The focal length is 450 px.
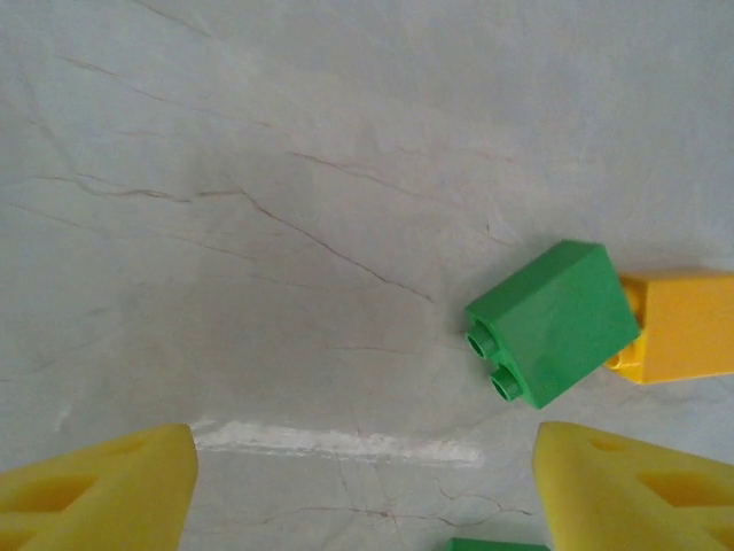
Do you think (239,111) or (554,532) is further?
(239,111)

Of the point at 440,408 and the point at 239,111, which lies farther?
the point at 440,408

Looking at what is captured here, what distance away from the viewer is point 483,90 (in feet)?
0.396

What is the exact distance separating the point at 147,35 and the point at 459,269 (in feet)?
0.317

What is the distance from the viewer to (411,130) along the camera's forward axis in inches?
4.66

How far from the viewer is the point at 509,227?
12.9 cm

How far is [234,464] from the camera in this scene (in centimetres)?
12.2

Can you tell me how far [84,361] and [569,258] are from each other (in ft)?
0.419

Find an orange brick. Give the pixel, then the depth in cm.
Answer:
(682, 325), 13.0 cm

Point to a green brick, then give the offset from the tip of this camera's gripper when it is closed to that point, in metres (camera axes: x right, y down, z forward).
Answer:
(554,323), offset (0.051, -0.023, 0.027)

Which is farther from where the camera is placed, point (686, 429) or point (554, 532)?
point (686, 429)

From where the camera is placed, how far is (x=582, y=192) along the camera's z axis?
0.133 m

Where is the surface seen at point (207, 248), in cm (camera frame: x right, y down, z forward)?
(-3.8, -0.7, 11.2)

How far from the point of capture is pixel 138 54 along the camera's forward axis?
0.101 m

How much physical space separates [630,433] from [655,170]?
0.288ft

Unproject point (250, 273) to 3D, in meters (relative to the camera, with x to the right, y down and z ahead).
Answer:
(-0.028, -0.001, 0.115)

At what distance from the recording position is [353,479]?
0.131m

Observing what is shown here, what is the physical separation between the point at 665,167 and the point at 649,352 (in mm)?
58

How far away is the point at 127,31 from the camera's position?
0.100 m
